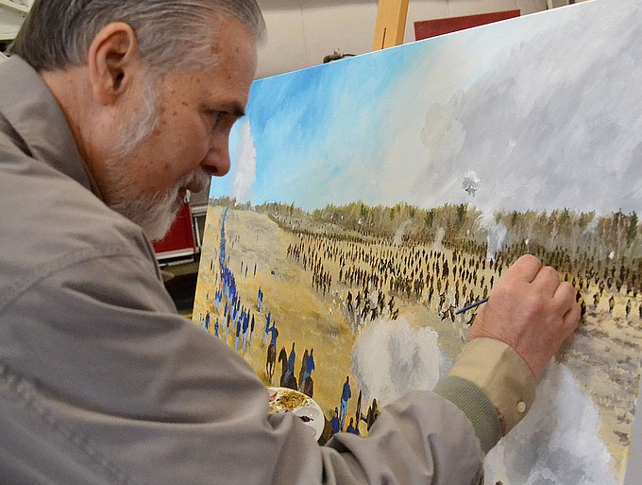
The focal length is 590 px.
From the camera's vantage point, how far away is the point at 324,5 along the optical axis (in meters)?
4.94

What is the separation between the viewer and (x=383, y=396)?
1.14 metres

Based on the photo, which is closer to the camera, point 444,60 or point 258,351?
point 444,60

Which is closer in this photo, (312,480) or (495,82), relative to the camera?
(312,480)

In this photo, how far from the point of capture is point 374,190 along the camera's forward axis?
1.22 metres

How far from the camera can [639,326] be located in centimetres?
72

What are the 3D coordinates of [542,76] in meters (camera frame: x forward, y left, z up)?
(0.87, -0.33, 0.25)

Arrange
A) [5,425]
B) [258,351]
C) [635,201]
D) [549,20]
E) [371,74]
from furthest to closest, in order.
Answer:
1. [258,351]
2. [371,74]
3. [549,20]
4. [635,201]
5. [5,425]

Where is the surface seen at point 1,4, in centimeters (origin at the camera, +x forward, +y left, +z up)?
(366, 194, 145)

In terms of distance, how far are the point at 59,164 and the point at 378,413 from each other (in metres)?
0.73

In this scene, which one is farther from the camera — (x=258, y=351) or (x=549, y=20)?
(x=258, y=351)

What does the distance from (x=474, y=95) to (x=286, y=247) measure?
0.70m

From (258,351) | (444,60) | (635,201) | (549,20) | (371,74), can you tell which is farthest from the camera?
(258,351)

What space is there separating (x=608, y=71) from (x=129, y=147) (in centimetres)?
67

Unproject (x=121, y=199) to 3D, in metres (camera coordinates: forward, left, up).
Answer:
(0.89, 0.30, 0.06)

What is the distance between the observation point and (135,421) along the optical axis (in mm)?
593

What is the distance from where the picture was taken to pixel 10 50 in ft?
3.16

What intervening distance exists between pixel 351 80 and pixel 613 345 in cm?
84

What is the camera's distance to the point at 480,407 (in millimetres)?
765

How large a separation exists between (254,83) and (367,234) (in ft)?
2.92

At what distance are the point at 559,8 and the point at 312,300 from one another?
0.80m

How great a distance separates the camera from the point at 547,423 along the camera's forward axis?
0.82 meters

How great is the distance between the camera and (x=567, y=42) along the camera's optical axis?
849 millimetres
